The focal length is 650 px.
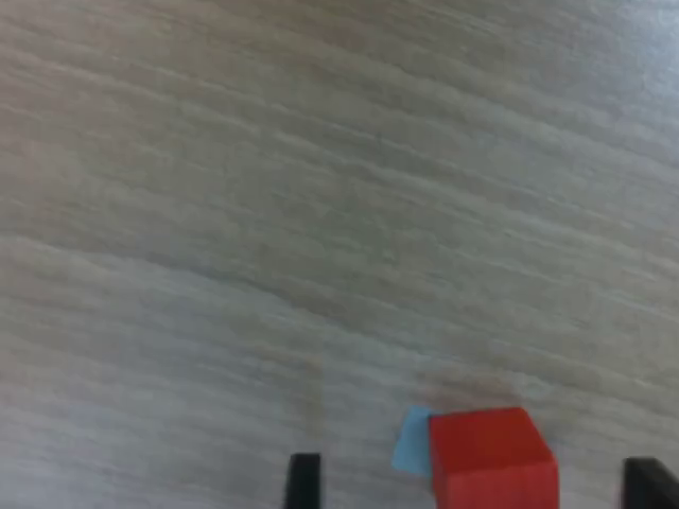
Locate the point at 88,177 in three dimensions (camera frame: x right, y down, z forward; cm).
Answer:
(-5.7, -1.8, 14.9)

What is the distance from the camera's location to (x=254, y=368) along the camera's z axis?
0.16 metres

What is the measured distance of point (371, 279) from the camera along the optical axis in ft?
0.52

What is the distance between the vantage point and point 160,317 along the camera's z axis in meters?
0.16

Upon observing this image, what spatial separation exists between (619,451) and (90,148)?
153 millimetres

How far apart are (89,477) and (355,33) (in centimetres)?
13.0

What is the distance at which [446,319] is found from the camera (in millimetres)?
162

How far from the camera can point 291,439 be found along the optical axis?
0.17m

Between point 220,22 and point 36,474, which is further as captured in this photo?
point 36,474

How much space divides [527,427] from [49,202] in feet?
0.41

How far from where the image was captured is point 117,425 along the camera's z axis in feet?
0.55

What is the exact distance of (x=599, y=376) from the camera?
168 millimetres

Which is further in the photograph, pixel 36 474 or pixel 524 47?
pixel 36 474

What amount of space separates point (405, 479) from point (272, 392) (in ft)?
0.14

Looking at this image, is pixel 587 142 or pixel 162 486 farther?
pixel 162 486

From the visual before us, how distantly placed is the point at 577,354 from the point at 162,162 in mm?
112

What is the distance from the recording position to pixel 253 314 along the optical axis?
0.16 meters

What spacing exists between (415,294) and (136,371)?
72 mm

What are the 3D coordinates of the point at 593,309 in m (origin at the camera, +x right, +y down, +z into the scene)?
(0.063, 0.013, 0.163)

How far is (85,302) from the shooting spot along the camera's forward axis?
0.16 metres

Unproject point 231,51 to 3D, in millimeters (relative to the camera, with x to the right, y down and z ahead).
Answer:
(-23, -45, 143)
